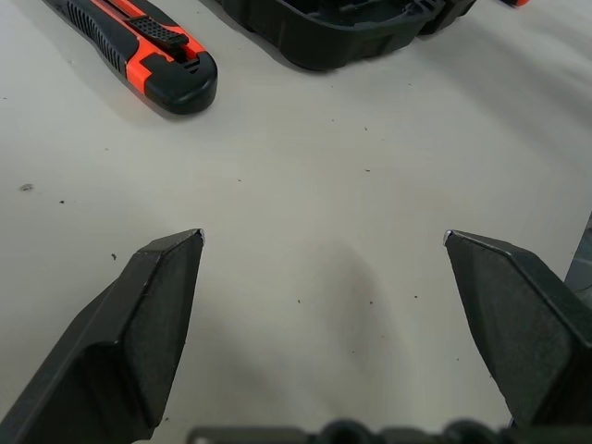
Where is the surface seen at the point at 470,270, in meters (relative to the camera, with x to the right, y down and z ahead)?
(0.043, 0.011, 0.090)

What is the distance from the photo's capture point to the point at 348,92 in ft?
0.649

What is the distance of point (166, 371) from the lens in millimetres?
75

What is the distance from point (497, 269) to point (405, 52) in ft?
0.675

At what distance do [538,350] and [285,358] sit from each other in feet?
0.227

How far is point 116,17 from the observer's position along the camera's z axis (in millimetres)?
152

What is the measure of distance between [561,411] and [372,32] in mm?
183

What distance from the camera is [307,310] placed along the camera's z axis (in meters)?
0.123

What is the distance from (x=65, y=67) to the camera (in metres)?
0.150

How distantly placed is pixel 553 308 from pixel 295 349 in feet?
0.241

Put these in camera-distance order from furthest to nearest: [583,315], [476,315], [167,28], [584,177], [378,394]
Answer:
[584,177], [167,28], [378,394], [476,315], [583,315]

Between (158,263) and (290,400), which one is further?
(290,400)

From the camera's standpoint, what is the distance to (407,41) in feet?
0.765

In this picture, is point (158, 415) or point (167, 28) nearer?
point (158, 415)

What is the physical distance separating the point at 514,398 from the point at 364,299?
0.063 meters

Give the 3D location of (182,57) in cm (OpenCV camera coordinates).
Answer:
(-4.8, -7.2, 15.7)

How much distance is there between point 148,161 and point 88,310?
0.084 meters

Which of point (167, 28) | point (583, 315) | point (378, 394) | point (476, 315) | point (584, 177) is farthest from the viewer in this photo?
point (584, 177)

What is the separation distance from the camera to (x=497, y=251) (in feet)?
0.260

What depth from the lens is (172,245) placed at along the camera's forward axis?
0.080 meters

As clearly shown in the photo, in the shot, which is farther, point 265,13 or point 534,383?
point 265,13

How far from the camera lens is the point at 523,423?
0.069m

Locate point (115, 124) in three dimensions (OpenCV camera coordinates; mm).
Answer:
(-70, -39, 142)
